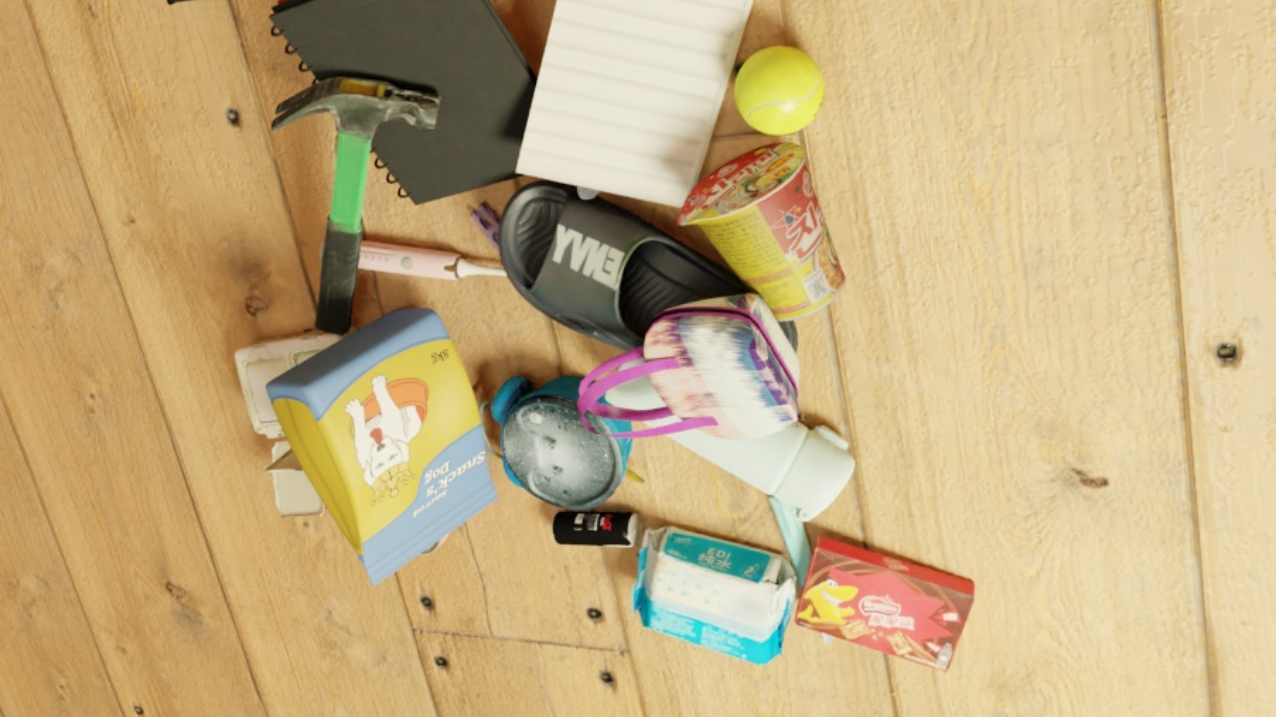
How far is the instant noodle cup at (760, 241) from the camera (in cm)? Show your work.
Edges: (707, 175), (834, 297)
Physical size across the line of sight ≈ 13.5 cm
Size in the image = √((834 - 707)² + (297 - 175)²) = 176 px
Focal length ≈ 1300 px
Depth = focal length · physical size / size in the image = 1300 · 13.5 / 176 = 99.7 cm
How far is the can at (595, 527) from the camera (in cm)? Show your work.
Edges: (551, 528), (640, 529)
Physical size across the line of sight ≈ 8.3 cm
Size in the image = √((640 - 551)² + (529 - 528)²) = 89 px
Depth = focal length · physical size / size in the image = 1300 · 8.3 / 89 = 121.2 cm
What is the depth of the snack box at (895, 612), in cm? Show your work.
Edges: (805, 579), (964, 628)
Physical size across the line of sight ≈ 14.2 cm
Size in the image = √((964 - 805)² + (628 - 579)²) = 166 px
Depth = focal length · physical size / size in the image = 1300 · 14.2 / 166 = 111.2 cm
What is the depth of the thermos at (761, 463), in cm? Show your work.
Edges: (635, 379), (835, 501)
Physical size across the line of sight ≈ 19.6 cm
Size in the image = √((835 - 635)² + (501 - 379)²) = 234 px
Depth = focal length · physical size / size in the image = 1300 · 19.6 / 234 = 108.9 cm
